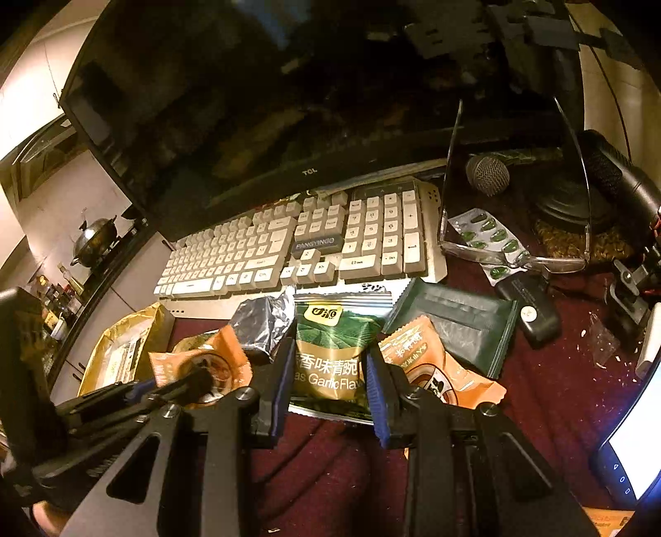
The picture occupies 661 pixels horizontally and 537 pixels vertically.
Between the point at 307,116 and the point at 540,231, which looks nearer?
the point at 540,231

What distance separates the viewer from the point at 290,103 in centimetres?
22.8

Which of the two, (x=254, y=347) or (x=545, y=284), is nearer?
(x=545, y=284)

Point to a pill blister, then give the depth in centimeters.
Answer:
[492,236], 19.6 centimeters

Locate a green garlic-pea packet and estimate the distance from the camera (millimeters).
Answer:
(331, 351), 111 millimeters

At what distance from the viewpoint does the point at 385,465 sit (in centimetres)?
11.6

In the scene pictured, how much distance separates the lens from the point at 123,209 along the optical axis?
121.3 centimetres

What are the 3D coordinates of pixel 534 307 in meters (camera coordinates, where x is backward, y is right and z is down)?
(-0.127, 0.136, 0.019)

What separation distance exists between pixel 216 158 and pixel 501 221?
351mm

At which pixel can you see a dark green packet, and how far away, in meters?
[459,326], 0.148 meters

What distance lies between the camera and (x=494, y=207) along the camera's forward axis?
0.217 m

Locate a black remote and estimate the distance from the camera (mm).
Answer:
(533,314), 124 mm

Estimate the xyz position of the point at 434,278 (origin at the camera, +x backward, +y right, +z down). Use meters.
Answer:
(-0.193, 0.084, 0.000)

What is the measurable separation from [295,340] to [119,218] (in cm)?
173.6

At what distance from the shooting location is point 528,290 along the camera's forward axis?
137mm

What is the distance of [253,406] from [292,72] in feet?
0.932

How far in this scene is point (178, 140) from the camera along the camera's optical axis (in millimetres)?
272

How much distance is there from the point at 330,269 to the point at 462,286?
0.375ft

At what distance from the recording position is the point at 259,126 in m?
0.254

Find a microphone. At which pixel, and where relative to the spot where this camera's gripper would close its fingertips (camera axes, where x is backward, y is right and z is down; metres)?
(488, 174), offset (-0.090, 0.170, -0.149)

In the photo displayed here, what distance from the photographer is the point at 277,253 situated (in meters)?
0.274
